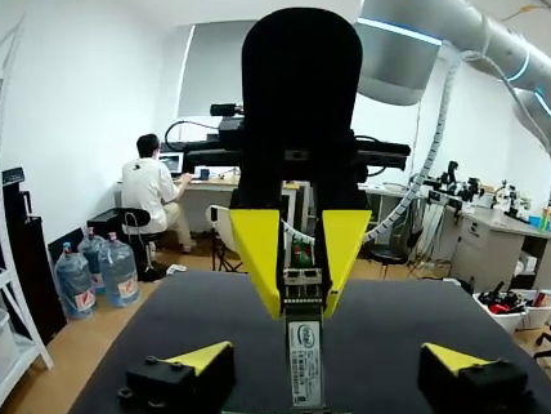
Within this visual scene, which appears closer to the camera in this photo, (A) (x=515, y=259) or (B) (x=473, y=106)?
(A) (x=515, y=259)

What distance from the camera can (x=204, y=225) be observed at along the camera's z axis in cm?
302.0

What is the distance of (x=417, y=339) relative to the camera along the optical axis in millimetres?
352

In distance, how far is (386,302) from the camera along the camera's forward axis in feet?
1.55

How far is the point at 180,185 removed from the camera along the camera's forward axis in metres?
2.35

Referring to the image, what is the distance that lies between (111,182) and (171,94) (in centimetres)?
128.5

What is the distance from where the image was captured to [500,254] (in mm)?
1399

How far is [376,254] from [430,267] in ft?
3.68

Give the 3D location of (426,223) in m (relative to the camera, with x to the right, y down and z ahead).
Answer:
(1.543, 0.139, 2.473)

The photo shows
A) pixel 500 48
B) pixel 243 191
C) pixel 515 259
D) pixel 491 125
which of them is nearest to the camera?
pixel 243 191

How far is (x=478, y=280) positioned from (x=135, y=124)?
356.1cm

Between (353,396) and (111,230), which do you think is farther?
(111,230)

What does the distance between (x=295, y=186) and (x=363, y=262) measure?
3.456 ft

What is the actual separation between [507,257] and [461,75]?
2.29 metres

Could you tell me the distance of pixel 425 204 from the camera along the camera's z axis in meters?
2.33

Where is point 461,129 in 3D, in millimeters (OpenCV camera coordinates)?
(2098, -1002, 2543)

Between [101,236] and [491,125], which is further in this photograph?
[491,125]

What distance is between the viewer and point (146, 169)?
6.609 feet

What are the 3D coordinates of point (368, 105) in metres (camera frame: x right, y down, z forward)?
(0.978, -1.162, 2.741)

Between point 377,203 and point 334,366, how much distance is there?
245.6 centimetres

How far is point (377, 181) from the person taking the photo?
2729 millimetres

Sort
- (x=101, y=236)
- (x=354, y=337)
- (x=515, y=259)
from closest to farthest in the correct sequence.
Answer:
(x=354, y=337) → (x=515, y=259) → (x=101, y=236)

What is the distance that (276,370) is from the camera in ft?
1.00
